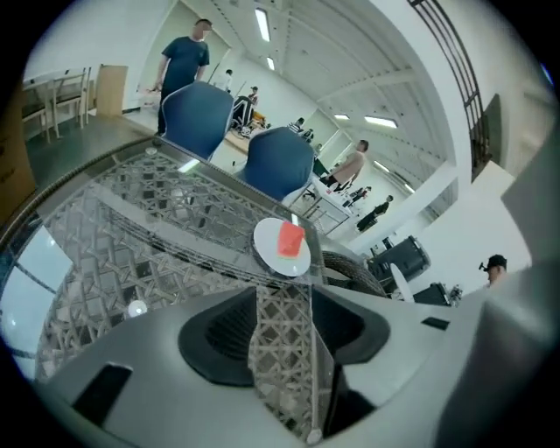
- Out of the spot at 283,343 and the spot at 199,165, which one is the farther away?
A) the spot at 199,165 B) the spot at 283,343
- A) the spot at 199,165
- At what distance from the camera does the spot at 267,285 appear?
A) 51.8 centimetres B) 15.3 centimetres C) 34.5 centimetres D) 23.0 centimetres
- D) 23.0 centimetres
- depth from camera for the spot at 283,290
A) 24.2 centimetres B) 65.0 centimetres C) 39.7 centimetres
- A) 24.2 centimetres
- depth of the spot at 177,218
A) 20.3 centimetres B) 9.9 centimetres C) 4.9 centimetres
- A) 20.3 centimetres
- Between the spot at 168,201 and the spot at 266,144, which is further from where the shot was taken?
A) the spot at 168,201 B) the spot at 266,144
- B) the spot at 266,144
